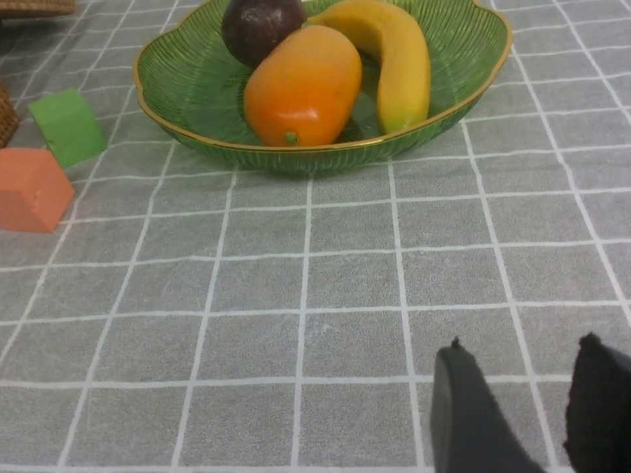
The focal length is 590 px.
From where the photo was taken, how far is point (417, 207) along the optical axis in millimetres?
336

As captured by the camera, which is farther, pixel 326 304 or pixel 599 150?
pixel 599 150

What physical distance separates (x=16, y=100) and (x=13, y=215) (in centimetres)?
17.6

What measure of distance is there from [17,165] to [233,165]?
0.13m

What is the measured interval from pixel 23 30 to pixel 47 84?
5.53 inches

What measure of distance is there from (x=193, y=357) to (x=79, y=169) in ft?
0.63

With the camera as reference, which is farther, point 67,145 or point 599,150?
point 67,145

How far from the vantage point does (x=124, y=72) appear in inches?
19.62

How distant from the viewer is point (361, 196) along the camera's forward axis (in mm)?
350

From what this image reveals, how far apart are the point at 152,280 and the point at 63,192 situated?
0.10 m

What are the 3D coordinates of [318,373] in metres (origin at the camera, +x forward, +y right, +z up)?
(0.263, 0.001, -0.061)

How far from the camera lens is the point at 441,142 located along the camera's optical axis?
0.38m

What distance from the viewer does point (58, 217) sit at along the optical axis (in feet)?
1.18

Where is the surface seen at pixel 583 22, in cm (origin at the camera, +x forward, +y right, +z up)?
(47.5, 20.6, 16.6)

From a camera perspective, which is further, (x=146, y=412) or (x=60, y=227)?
(x=60, y=227)

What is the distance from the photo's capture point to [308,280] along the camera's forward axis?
11.98 inches

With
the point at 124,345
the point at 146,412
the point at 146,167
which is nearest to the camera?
the point at 146,412

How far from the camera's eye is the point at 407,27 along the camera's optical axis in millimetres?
415

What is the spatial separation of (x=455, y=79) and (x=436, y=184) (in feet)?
0.37

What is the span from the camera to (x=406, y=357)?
10.40 inches

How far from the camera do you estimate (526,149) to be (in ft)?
1.20

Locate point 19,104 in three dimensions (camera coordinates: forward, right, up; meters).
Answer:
(0.474, -0.238, 0.106)

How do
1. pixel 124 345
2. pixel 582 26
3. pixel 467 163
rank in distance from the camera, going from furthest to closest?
pixel 582 26
pixel 467 163
pixel 124 345
